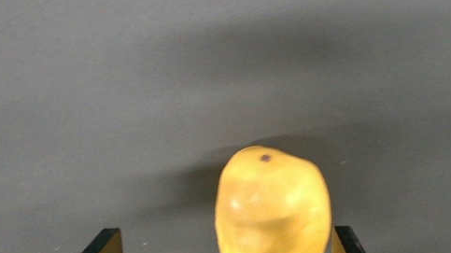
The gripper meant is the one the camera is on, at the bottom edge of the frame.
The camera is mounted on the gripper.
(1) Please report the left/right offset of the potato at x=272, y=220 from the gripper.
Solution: That's 0.02 m to the right.
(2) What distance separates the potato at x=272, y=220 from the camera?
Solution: Looks like 0.16 m.
